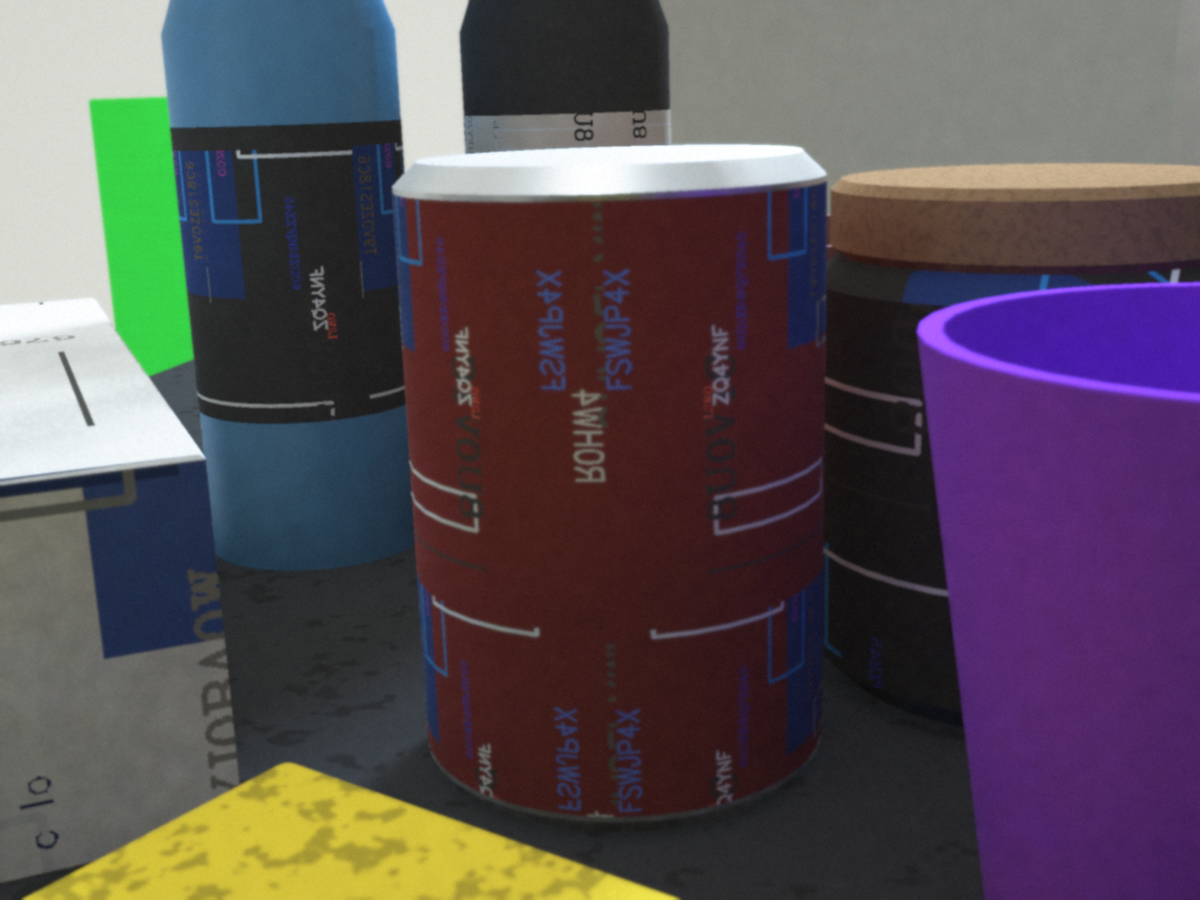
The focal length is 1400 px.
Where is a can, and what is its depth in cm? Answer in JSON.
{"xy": [617, 474], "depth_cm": 21.6}
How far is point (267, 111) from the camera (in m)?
0.343
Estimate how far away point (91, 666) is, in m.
0.223
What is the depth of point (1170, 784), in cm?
14.6
